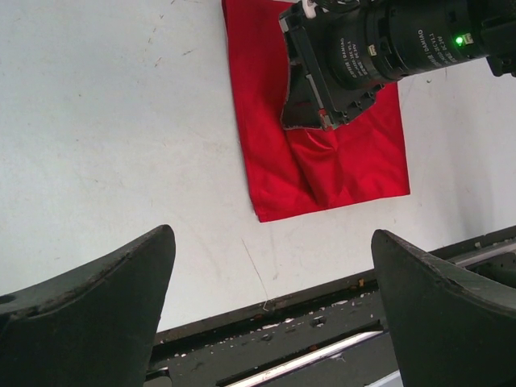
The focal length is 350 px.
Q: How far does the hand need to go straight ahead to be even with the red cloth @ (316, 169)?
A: 19.1 centimeters
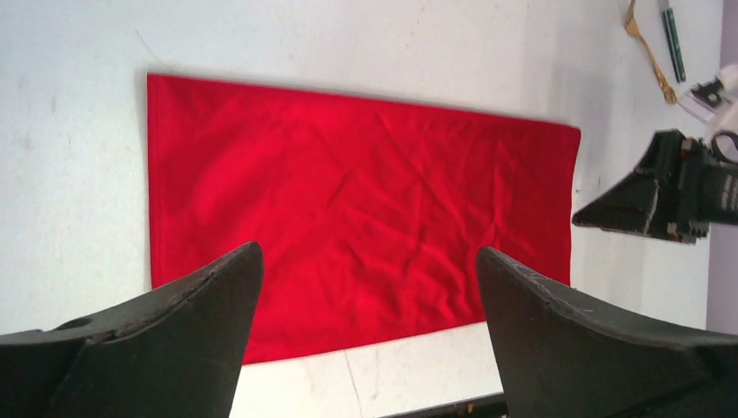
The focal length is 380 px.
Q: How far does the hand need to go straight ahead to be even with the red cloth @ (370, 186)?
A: 16.6 centimeters
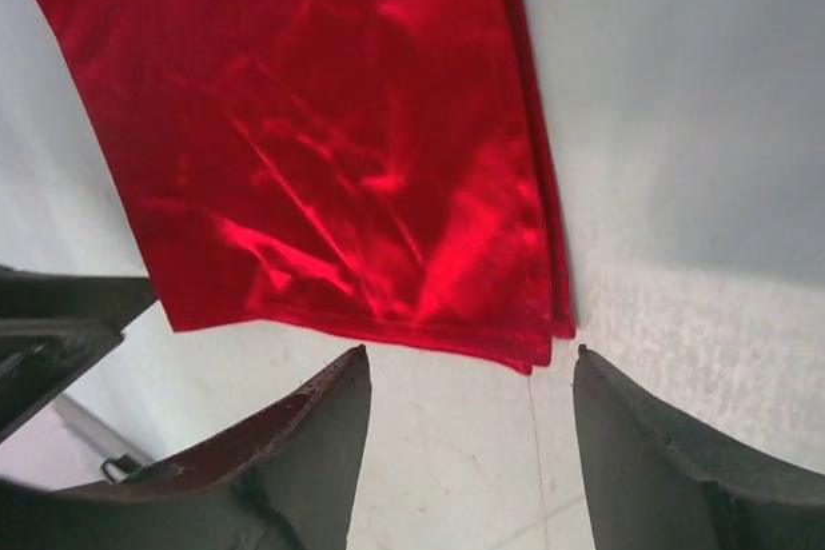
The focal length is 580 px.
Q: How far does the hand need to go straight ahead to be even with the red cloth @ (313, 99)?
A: 10.3 centimeters
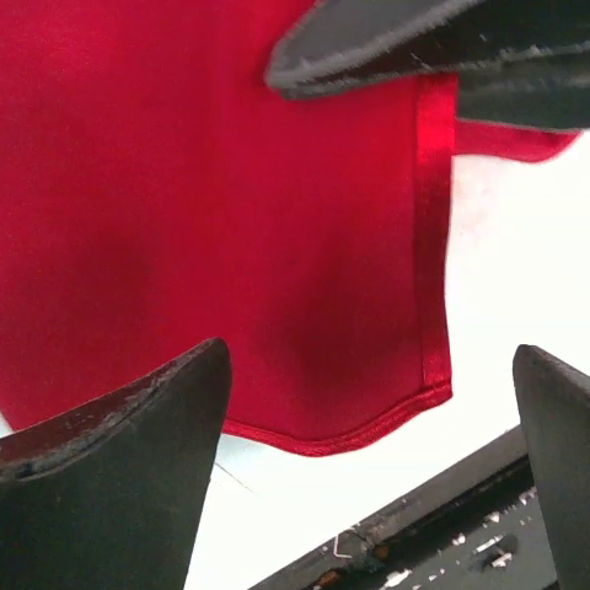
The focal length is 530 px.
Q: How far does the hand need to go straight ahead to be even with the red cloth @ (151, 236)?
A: 5.7 centimeters
